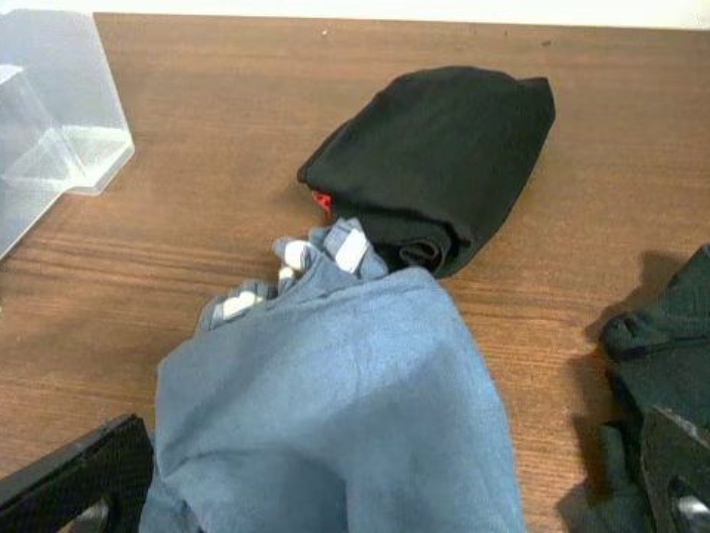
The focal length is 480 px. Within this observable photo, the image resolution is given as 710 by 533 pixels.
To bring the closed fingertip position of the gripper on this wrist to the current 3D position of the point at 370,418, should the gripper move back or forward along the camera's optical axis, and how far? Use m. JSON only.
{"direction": "forward", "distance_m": 0.088}

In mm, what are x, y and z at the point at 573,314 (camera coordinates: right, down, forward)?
(124, 27, 266)

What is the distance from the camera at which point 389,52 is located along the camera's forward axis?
19.51 inches

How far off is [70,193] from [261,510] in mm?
297

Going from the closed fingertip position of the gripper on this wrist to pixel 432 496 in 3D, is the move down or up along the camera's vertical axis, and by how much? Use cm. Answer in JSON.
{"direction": "down", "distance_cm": 4.6}

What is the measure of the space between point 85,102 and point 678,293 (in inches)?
15.21

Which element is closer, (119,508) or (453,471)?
(119,508)

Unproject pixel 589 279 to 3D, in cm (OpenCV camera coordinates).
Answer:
(14.2, 0.8, 28.2)

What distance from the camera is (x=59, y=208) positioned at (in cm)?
35.2

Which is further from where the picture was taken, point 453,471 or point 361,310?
point 361,310

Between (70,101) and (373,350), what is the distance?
273mm

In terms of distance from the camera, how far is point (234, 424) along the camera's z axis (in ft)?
0.601

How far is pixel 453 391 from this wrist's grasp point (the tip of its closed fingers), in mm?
98

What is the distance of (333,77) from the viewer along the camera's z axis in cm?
46.4

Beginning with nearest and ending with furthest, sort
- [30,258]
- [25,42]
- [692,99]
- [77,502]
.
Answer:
[77,502] < [25,42] < [30,258] < [692,99]

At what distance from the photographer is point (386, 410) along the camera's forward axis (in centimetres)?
18.4

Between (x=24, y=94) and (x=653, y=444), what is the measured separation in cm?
35.5

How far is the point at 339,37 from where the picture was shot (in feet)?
1.724

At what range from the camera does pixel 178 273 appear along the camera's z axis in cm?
30.4

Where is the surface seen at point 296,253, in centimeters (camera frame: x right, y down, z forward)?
(-2.9, -0.6, 24.1)

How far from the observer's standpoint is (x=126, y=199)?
0.356m

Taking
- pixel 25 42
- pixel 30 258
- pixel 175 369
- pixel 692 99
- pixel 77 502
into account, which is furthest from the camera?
pixel 692 99

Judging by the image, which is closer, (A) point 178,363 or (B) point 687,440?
(B) point 687,440

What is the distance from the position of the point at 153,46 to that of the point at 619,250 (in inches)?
19.95

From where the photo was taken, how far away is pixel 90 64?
32.4 centimetres

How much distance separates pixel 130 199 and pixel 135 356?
14.0 centimetres

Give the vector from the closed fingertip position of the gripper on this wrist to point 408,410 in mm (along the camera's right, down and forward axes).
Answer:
(16, 21, 88)
